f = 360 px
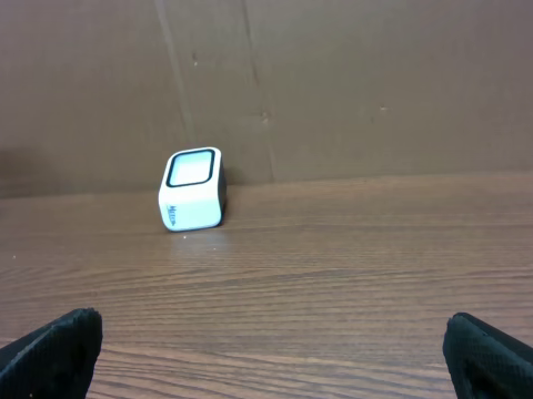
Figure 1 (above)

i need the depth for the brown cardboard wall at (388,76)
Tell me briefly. Looks like 52.8 cm.
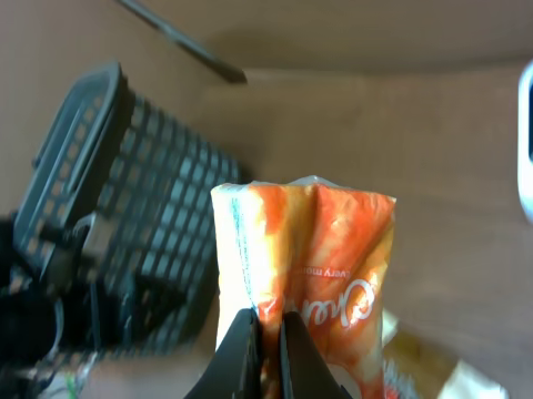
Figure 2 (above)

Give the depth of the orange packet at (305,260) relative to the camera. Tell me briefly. 10.0 cm from the camera.
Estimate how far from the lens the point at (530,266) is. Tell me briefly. It's roughly 31.0 cm from the lens.
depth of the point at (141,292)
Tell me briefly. Roughly 35.4 cm.
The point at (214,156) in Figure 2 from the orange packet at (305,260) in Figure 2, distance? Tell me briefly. That's roughly 49.3 cm.
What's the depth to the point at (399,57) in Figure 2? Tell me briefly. I'd say 44.8 cm.
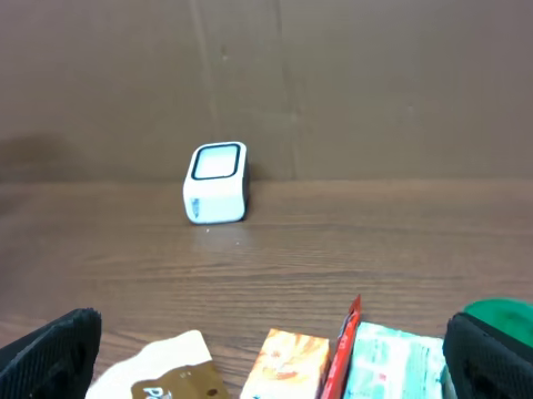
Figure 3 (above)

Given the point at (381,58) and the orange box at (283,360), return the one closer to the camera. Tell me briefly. That's the orange box at (283,360).
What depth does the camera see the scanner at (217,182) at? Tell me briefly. The camera is 52.2 cm from the scanner at (217,182).
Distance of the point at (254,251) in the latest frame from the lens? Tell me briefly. 45.7 cm, roughly.
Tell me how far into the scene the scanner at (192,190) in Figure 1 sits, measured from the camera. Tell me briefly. The scanner at (192,190) in Figure 1 sits about 52.3 cm away.
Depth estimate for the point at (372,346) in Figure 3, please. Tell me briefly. 27.5 cm from the camera.
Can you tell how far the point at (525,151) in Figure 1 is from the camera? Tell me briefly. About 52.9 cm from the camera.
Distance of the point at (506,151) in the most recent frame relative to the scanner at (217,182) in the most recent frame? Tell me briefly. Roughly 42.8 cm.
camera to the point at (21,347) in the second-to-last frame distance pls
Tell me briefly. Approximately 29.9 cm.
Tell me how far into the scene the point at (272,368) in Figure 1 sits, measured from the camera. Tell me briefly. The depth is 29.9 cm.
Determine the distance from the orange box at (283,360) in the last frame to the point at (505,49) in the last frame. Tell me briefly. approx 48.7 cm
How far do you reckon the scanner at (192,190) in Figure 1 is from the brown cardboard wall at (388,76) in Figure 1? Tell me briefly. Around 33.4 cm.
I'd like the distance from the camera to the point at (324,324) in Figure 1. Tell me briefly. Around 33.2 cm.
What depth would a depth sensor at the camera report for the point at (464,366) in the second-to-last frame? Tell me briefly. The camera is 32.1 cm from the point at (464,366) in the second-to-last frame.
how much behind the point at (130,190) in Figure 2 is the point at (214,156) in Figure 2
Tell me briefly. Just about 9.1 cm.
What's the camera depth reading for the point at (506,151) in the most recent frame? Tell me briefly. About 52.3 cm.
